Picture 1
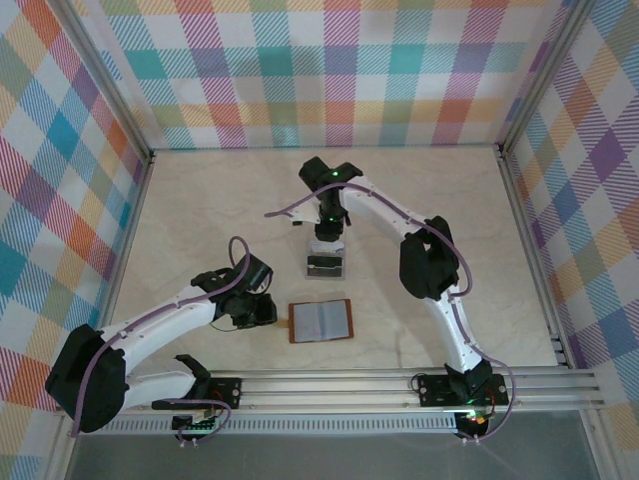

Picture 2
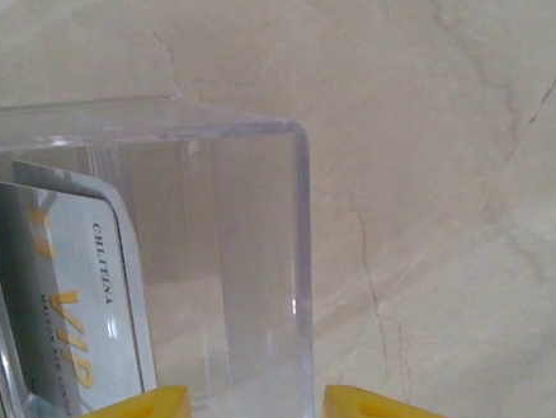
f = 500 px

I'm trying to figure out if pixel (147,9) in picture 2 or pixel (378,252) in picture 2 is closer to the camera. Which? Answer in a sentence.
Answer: The closer one is pixel (147,9) in picture 2.
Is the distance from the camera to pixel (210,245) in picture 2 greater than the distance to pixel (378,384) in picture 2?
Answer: No
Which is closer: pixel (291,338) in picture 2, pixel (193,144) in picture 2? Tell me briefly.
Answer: Should be pixel (193,144) in picture 2.
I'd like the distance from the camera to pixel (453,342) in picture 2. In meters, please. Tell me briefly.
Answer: Around 0.187 metres.
